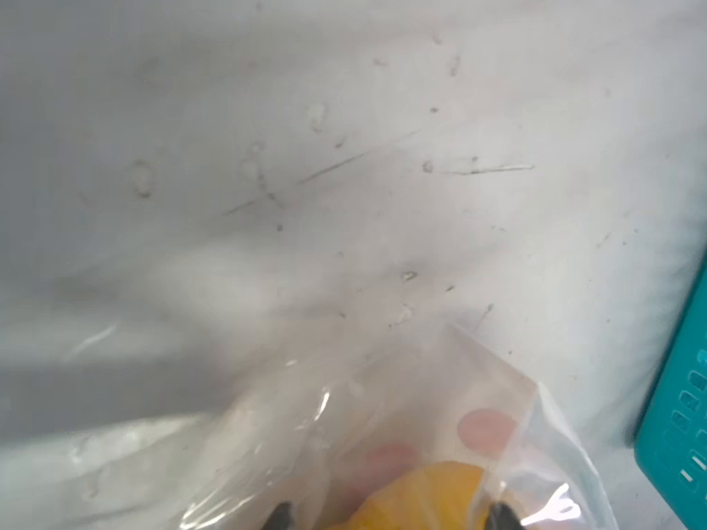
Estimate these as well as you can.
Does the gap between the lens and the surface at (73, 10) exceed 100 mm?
no
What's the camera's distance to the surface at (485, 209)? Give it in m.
The depth is 0.116 m.
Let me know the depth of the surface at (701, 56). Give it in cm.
14.1 cm from the camera.
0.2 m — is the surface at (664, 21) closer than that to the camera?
yes
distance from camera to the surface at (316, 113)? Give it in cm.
The depth is 8.8 cm.
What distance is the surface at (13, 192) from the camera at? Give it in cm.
Estimated at 7.3 cm.
